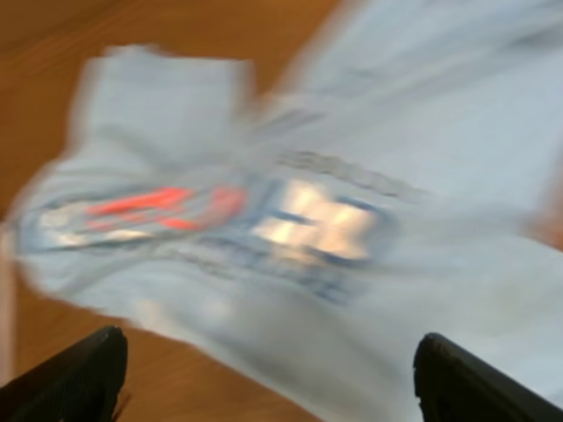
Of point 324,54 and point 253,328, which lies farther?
point 324,54

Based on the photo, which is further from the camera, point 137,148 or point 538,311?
point 137,148

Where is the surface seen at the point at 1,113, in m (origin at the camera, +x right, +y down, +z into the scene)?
(-0.265, -0.093, 0.352)

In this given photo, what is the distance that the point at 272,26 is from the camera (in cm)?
32.1

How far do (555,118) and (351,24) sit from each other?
168 millimetres

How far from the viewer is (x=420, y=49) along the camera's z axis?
0.298 meters

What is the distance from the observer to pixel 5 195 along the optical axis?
0.337 m

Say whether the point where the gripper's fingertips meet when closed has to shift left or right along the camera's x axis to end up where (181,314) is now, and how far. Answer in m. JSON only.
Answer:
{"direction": "left", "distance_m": 0.075}

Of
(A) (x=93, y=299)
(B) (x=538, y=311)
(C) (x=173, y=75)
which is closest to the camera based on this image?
(B) (x=538, y=311)

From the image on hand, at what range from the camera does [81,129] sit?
335mm

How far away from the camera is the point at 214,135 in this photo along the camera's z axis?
1.029 ft

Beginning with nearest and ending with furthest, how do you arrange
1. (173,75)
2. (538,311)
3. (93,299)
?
1. (538,311)
2. (93,299)
3. (173,75)

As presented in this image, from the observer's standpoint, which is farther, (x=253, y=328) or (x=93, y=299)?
(x=93, y=299)

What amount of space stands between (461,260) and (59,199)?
32.9 cm

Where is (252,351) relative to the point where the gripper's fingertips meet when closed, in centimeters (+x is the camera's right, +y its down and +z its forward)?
(-1.8, 7.0, 18.5)

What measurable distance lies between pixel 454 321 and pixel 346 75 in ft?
0.656

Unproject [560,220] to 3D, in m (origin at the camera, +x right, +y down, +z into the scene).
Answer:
(0.190, 0.007, 0.262)

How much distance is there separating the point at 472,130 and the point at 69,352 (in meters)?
0.289

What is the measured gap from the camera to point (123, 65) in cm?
33.9

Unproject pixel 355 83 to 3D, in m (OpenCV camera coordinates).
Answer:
(0.059, -0.100, 0.301)

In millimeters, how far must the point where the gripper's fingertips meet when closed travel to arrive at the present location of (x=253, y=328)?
196

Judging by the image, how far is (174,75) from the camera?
1.079 ft

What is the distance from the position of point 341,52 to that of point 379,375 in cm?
24.7

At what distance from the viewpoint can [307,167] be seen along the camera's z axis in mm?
297

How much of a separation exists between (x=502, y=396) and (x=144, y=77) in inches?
13.64

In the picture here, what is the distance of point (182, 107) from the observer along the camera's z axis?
32.3cm

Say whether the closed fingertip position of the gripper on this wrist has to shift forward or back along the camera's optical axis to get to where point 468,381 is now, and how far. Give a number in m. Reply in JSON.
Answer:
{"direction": "back", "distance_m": 0.024}
